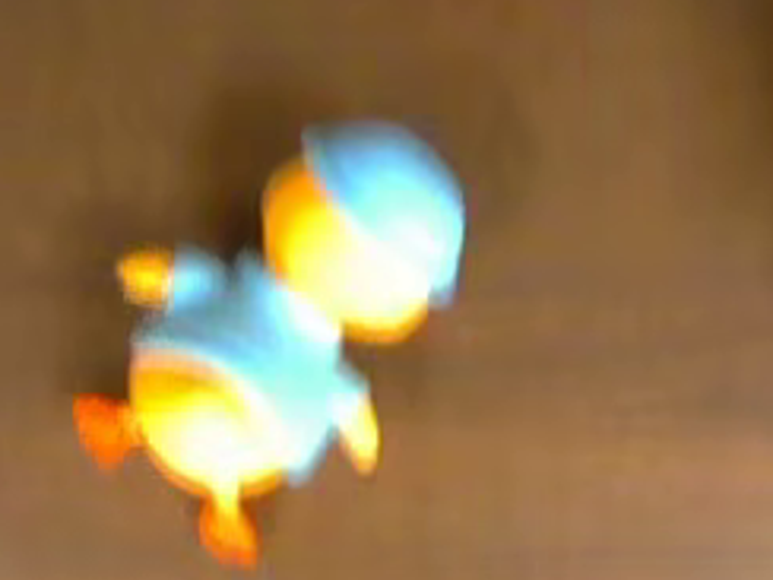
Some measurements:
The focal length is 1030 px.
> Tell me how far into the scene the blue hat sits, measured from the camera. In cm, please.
26.7 centimeters
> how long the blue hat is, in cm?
4.8 centimeters
